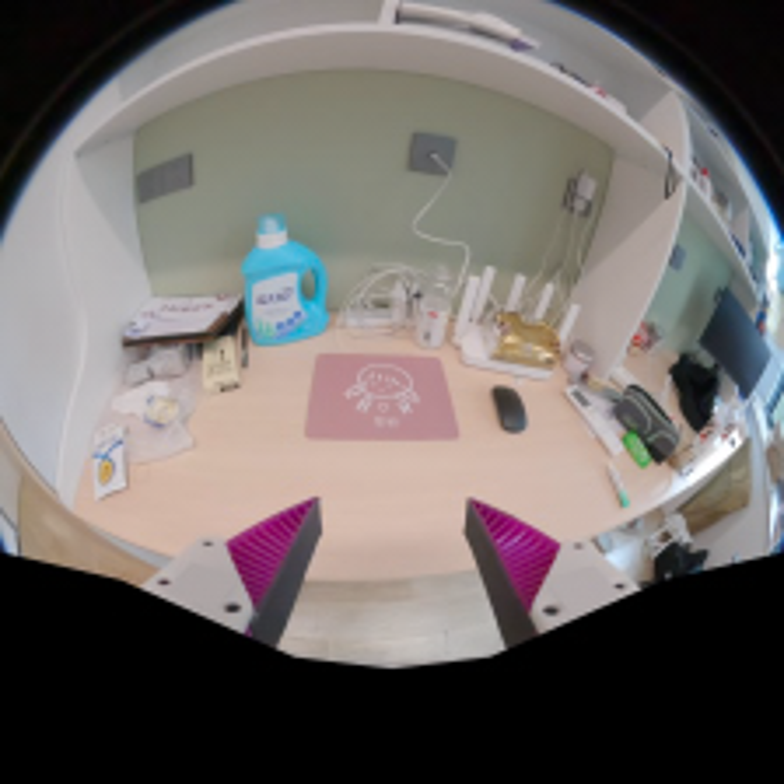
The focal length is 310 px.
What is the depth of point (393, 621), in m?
0.880
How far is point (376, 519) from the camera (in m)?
0.403
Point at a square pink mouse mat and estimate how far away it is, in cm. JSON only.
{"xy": [379, 397], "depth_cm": 56.1}
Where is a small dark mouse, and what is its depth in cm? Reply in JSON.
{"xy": [509, 407], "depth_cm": 53.6}
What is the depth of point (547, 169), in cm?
48.1
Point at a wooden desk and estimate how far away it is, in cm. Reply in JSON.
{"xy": [246, 474], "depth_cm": 42.2}
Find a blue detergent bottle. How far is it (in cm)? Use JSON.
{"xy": [285, 281], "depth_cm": 53.9}
